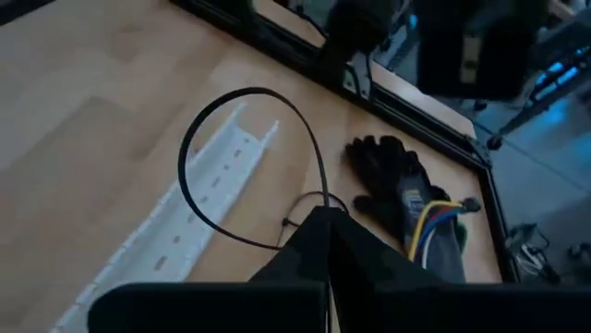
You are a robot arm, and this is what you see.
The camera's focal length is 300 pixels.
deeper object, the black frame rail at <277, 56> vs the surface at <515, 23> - the black frame rail at <277, 56>
